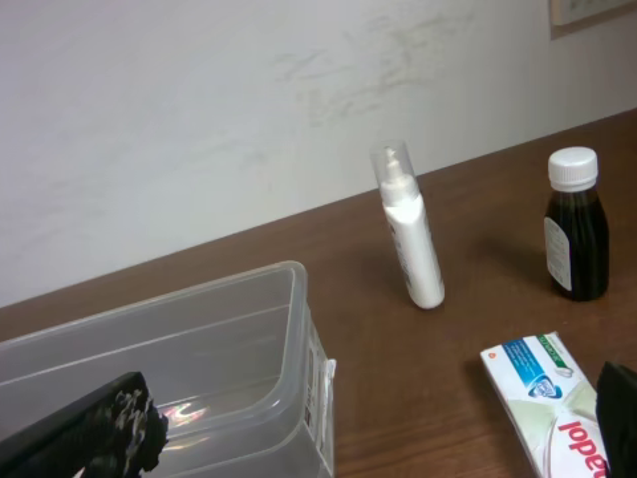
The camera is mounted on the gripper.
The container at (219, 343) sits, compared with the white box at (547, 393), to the left in the photo.
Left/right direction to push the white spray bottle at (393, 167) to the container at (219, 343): left.
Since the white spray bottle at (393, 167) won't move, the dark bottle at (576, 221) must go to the left in the image to meet it.
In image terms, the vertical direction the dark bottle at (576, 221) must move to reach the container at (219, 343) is down.
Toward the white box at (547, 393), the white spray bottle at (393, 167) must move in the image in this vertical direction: down.
